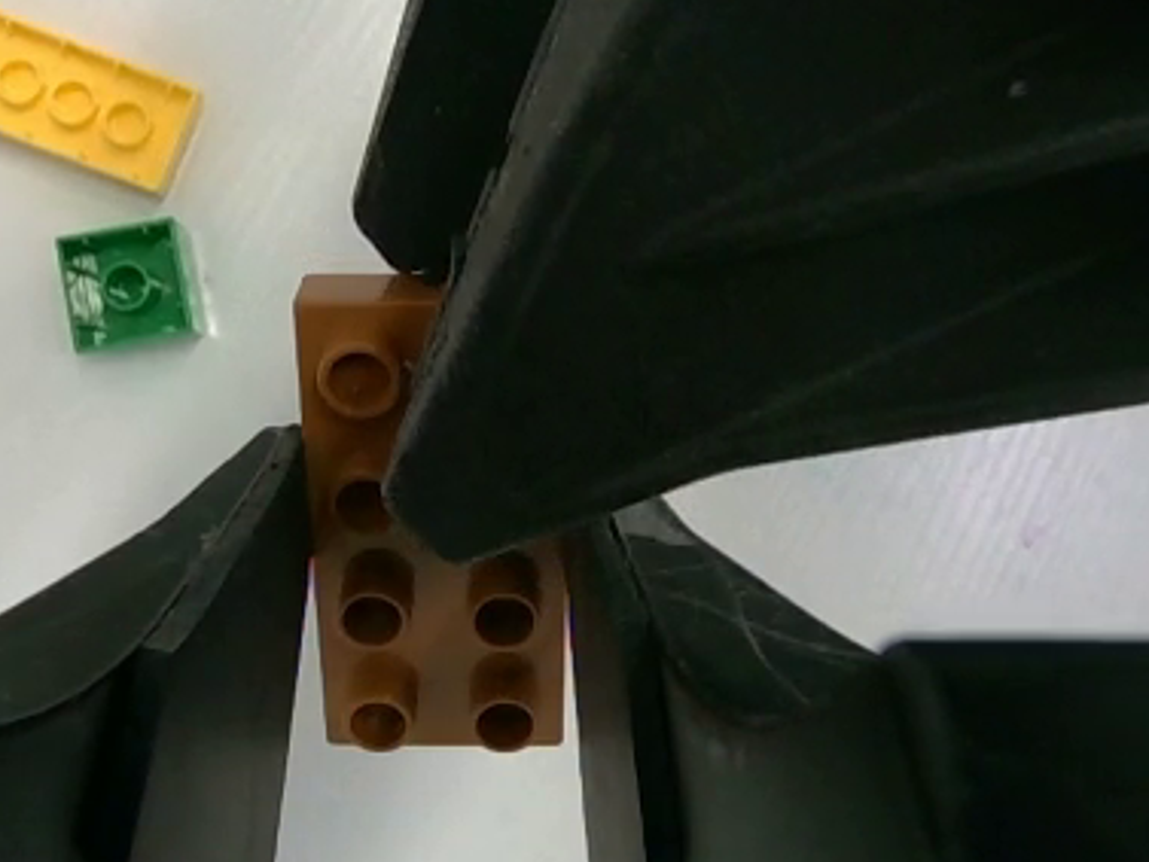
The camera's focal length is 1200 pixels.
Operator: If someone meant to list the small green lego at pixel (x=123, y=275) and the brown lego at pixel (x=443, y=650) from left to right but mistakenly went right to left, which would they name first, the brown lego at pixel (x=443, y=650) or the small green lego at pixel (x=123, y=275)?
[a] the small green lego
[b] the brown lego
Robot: b
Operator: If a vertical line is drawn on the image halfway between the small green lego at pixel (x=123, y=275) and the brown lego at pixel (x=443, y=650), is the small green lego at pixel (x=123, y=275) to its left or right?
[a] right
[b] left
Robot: b
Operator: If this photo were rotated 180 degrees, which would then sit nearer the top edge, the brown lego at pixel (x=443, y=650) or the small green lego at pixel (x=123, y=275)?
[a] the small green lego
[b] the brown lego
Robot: b
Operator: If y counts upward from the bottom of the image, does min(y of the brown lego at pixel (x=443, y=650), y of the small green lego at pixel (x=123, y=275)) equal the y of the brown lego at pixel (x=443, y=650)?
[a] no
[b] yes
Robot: b
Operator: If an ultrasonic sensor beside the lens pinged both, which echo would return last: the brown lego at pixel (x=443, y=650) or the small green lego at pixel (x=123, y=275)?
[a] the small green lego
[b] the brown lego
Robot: a
